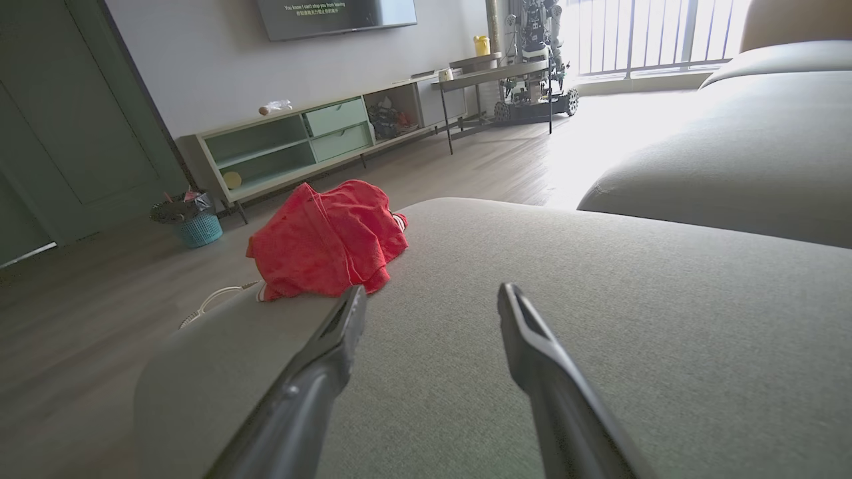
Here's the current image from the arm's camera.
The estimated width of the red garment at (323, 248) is 0.167 m.
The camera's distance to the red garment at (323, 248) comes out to 0.344 m.
